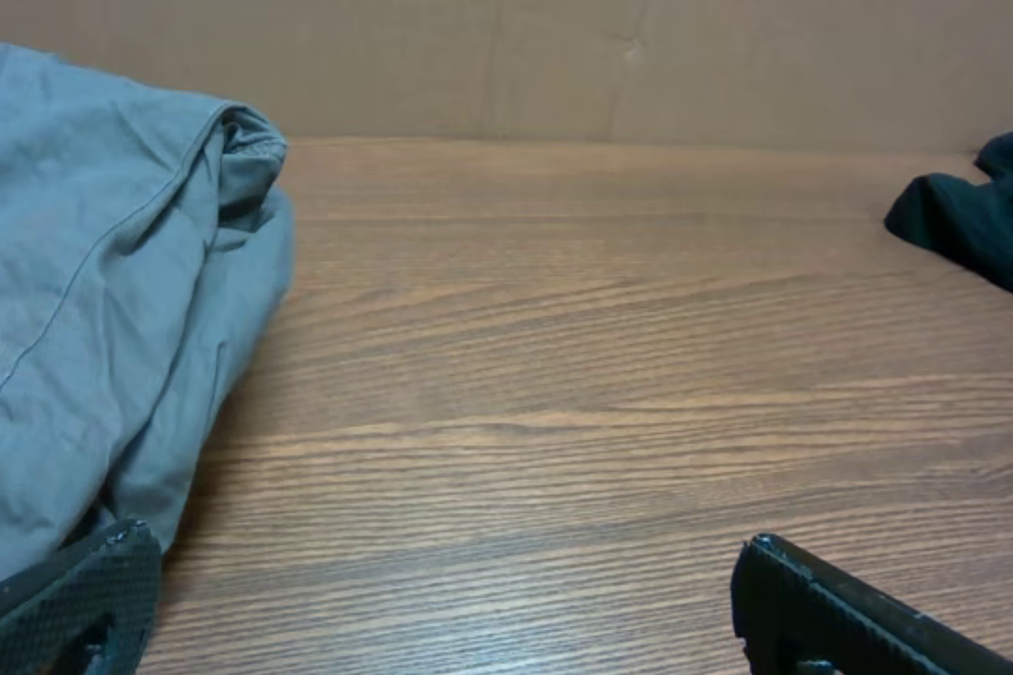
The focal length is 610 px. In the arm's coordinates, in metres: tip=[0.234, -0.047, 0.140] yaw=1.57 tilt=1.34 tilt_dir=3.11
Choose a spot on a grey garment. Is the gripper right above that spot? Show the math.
Grey garment: pixel (70, 215)
Going straight down, the gripper lands: below the image
Gap right in the image ≈ -0.127 m
Gap up in the image ≈ 0.135 m
Image right, in the arm's axes = (cos(yaw), sin(yaw)) = (cos(1.57), sin(1.57)) = (0.001, 1.000)
Image up, in the arm's axes = (-sin(yaw), cos(yaw)) = (-1.000, 0.001)
Move = gap right × image right + gap up × image up = -0.127 × (0.001, 1.000) + 0.135 × (-1.000, 0.001) = (-0.135, -0.127) m
New position = tip + move = (0.234, -0.047) + (-0.135, -0.127) = (0.099, -0.174) m
Distance to move = √((-0.135)² + (-0.127)²) = 0.185 m
Lined up (within 0.02 m)? 0.185 ≥ 0.02, so no
